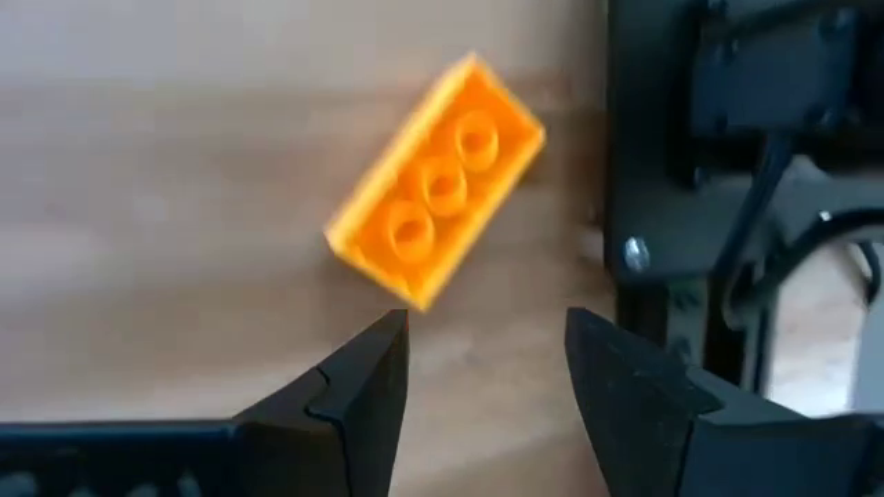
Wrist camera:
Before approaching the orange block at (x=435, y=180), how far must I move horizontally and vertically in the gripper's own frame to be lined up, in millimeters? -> Left: 15 millimeters, then up: 29 millimeters
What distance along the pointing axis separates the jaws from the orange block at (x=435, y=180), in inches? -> About 1.2 inches
